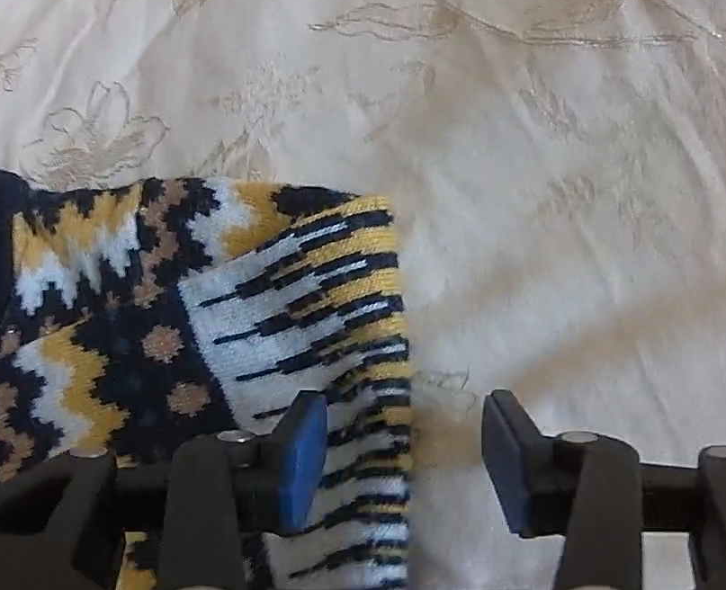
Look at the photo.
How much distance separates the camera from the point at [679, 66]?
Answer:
Approximately 161 millimeters.
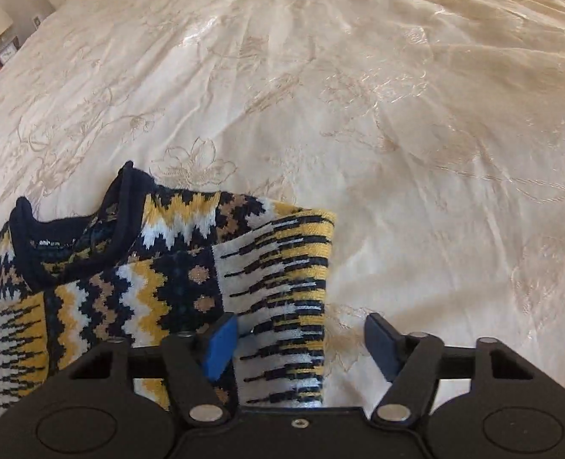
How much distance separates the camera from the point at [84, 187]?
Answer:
Approximately 256 millimeters.
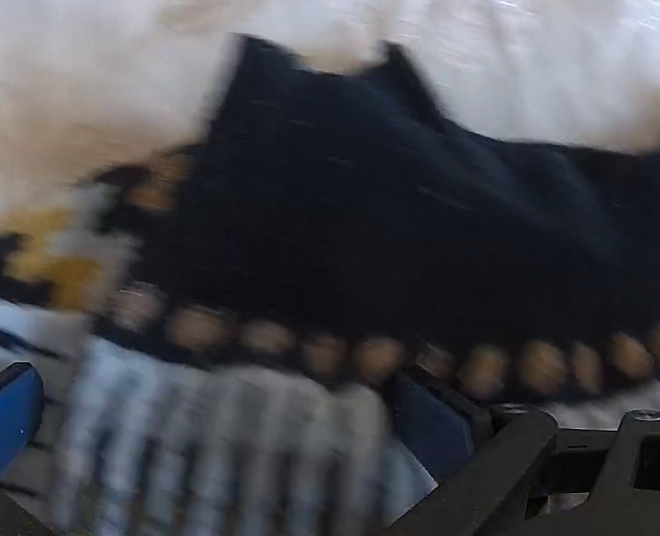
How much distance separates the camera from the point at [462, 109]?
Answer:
Approximately 216 millimeters.
